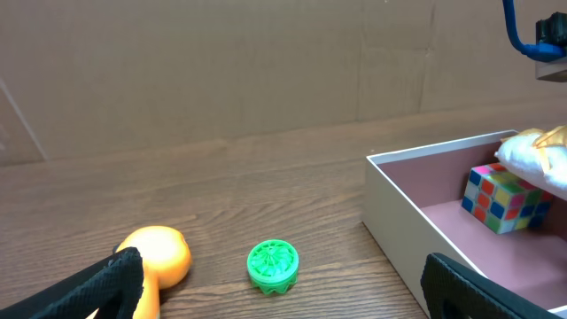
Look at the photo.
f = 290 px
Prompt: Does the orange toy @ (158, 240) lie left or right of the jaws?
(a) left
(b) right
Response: (a) left

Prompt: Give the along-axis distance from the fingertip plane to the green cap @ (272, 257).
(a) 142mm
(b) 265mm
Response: (a) 142mm

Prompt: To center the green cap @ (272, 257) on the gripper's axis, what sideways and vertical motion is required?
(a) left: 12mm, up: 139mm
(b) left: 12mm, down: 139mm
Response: (b) left: 12mm, down: 139mm

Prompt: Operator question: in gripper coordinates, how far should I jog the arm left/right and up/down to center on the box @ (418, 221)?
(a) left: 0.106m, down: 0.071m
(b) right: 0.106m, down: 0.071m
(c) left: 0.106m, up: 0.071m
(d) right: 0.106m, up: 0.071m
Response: (b) right: 0.106m, down: 0.071m

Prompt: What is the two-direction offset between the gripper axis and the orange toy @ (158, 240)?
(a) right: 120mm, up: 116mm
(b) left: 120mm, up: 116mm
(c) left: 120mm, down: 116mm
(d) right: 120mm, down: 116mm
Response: (c) left: 120mm, down: 116mm

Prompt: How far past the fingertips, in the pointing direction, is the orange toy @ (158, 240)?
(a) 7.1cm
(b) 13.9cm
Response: (b) 13.9cm

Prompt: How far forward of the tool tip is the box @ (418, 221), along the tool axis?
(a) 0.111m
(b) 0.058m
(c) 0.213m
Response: (a) 0.111m

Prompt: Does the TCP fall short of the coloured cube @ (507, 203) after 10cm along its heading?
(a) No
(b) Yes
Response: (b) Yes

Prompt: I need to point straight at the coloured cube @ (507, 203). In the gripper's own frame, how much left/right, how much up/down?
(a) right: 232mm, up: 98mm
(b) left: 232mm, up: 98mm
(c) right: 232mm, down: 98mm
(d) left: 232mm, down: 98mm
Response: (c) right: 232mm, down: 98mm

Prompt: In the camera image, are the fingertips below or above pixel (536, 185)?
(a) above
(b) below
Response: (b) below

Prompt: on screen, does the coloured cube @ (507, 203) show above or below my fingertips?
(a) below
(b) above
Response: (b) above

